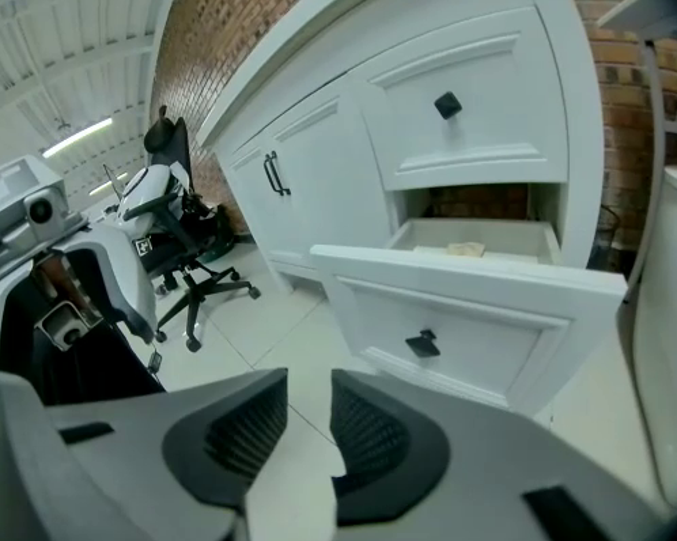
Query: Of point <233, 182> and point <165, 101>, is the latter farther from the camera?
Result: yes
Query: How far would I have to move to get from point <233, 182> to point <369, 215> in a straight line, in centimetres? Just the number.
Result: 56.8
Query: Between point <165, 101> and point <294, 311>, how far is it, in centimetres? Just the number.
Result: 275.1
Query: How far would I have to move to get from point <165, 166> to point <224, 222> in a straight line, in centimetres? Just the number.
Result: 122.3
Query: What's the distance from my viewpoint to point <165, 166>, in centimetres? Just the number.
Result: 70.1
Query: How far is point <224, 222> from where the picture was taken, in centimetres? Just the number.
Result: 187.3
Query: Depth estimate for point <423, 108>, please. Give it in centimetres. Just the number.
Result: 24.1
